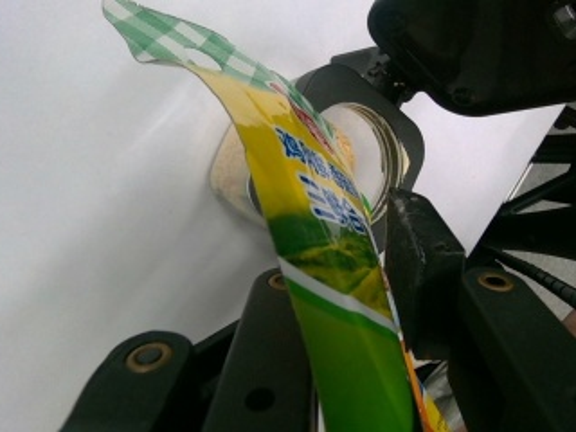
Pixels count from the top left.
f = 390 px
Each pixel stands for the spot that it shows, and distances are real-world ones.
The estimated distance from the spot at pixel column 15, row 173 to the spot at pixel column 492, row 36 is 20.8 centimeters.
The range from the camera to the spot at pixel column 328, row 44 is 24.8 centimeters.
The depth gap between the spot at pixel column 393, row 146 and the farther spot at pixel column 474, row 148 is 13.9 centimeters.
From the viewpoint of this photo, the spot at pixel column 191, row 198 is 22.5 centimeters away.
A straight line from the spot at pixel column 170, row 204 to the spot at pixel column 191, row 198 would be 1.2 centimeters long.
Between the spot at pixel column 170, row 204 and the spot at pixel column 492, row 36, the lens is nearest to the spot at pixel column 492, row 36.
